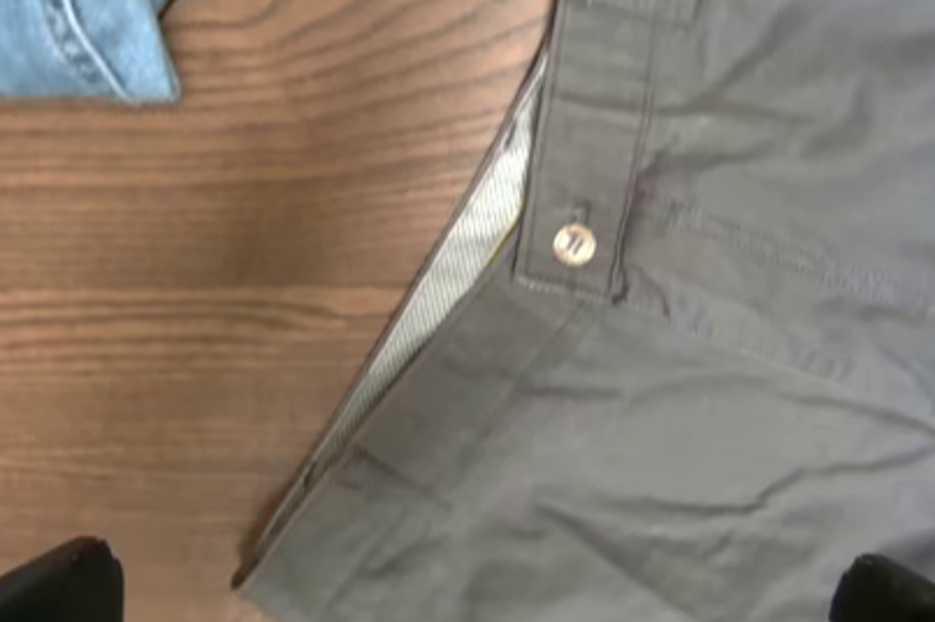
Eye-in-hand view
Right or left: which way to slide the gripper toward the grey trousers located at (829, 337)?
Right.

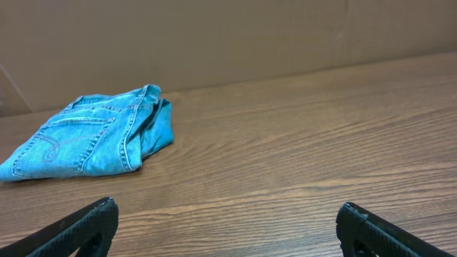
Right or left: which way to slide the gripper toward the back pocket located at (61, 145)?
Left.

